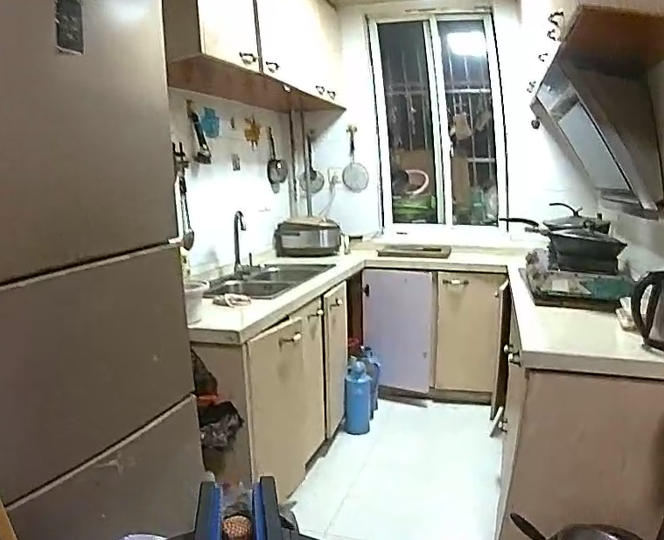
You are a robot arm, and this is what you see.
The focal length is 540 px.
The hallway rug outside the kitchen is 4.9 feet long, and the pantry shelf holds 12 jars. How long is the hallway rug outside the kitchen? The hallway rug is 4.9 feet long.
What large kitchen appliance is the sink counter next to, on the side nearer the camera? The fridge
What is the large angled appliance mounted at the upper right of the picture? A range hood
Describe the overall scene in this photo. This is a narrow kitchen with beige cabinets and a light counter running along three sides. Utensils hang on the white wall at the left, a window is at the back, and a range hood is above the cooking area on the right. A large fridge fills the left edge, and the floor is pale tile.
Not the pixel distance, the real one: how far is the kitchen counter at pixel (585, 344) from the fridge at pixel (44, 195) in centimeters? Looks like 131cm.
